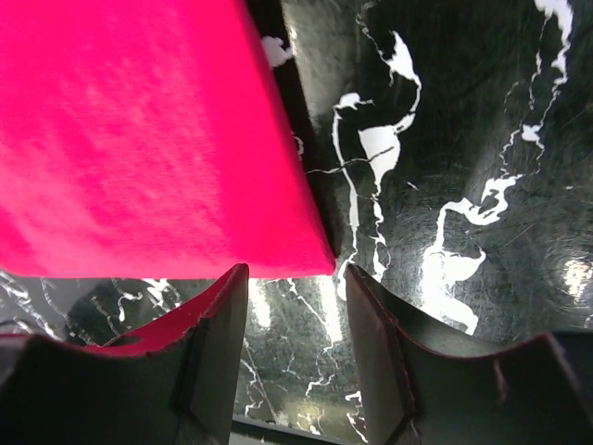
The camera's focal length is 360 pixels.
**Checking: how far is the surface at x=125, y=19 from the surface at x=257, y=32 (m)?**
~0.043 m

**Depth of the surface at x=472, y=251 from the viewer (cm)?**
~14.3 cm

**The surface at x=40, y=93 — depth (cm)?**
~14.0 cm

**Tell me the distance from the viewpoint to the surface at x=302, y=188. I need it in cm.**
~14.1 cm

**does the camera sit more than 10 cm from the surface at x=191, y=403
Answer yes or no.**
no

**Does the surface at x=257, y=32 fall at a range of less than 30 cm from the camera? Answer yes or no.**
yes

